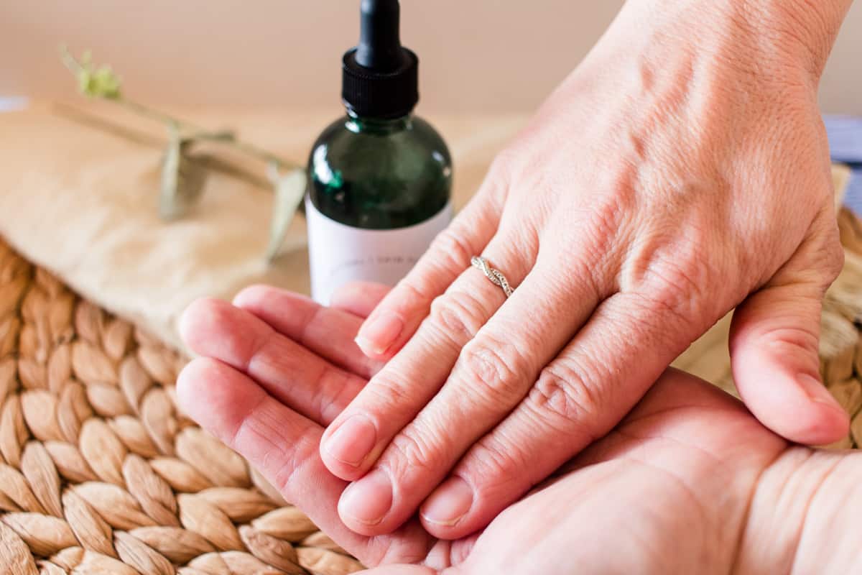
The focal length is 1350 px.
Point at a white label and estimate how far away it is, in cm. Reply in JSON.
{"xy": [363, 251], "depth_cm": 36.2}
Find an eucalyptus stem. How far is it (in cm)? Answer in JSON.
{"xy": [161, 115], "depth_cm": 47.5}
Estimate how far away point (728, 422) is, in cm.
29.8
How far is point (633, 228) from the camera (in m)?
0.317
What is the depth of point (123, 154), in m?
0.469
